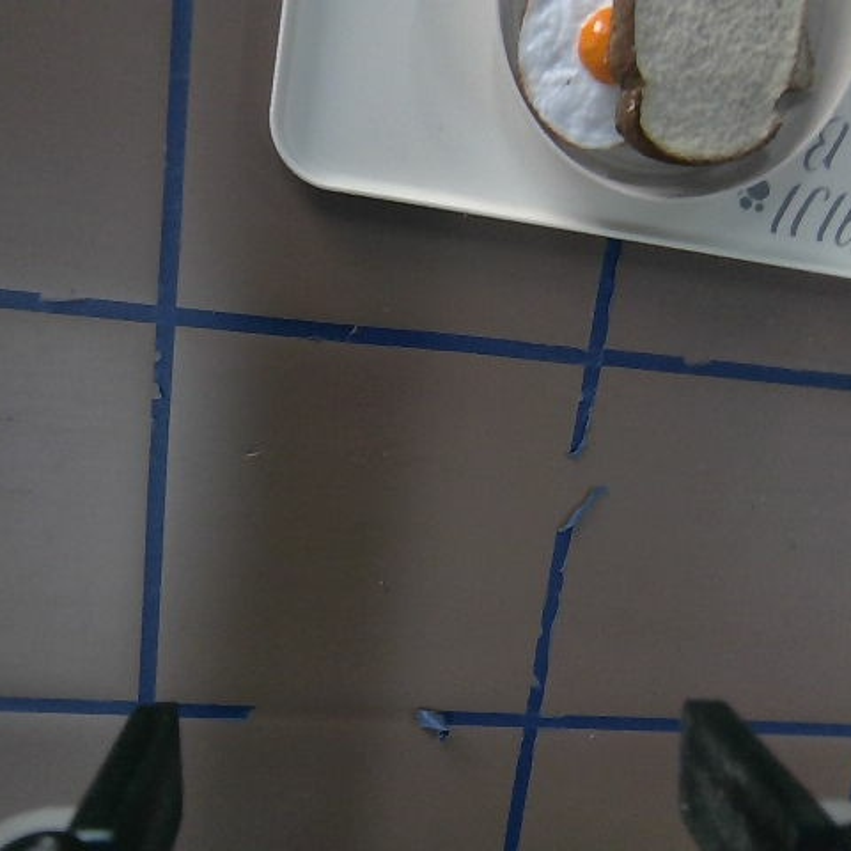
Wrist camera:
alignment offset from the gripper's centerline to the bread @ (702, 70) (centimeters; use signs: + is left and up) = -15.4, 20.5
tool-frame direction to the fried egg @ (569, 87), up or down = up
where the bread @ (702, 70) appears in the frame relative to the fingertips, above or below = above
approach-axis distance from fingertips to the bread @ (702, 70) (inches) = 10.6
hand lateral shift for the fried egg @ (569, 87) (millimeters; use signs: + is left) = -92
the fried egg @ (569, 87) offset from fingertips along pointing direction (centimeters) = 28.2
